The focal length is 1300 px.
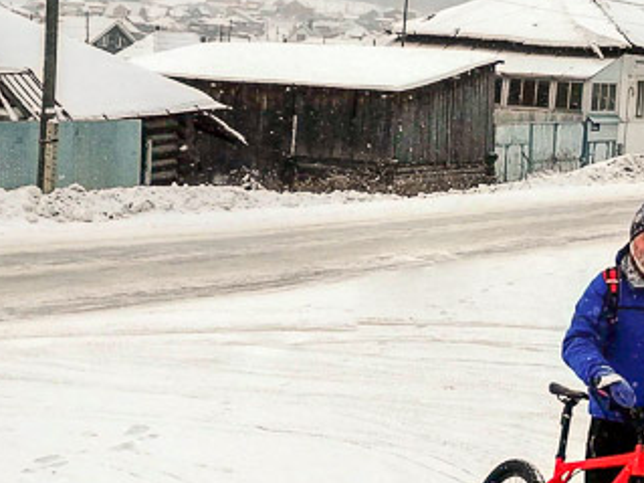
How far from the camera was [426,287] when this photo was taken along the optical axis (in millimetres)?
17394

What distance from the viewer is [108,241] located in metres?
21.6

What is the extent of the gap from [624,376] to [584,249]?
16.8m

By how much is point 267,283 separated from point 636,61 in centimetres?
3591

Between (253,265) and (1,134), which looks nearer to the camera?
(253,265)

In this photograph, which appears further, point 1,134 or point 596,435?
point 1,134

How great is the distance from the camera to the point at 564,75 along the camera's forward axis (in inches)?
1837

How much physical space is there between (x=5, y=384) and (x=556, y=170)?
36.1m

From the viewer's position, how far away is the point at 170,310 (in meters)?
15.1

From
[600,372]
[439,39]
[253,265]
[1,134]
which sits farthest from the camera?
[439,39]

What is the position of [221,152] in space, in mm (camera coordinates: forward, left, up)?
(37615, 2939, 2569)

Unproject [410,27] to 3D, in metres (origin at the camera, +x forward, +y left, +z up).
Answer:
(54.82, -3.61, 8.86)

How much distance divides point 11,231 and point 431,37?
32764mm

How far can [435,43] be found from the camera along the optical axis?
52.7 meters

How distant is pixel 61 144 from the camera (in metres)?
28.2

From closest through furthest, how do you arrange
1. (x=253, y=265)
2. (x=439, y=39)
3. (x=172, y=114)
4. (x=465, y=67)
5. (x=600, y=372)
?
(x=600, y=372), (x=253, y=265), (x=172, y=114), (x=465, y=67), (x=439, y=39)

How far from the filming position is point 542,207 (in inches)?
1208

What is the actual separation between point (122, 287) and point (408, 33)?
127 ft

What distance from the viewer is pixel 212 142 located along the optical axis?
3729 centimetres

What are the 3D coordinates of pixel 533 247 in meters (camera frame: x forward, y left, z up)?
(22.43, -3.55, -0.11)

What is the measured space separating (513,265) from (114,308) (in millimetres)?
6861

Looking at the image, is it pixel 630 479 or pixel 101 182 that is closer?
pixel 630 479

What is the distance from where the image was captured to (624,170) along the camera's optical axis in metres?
43.9
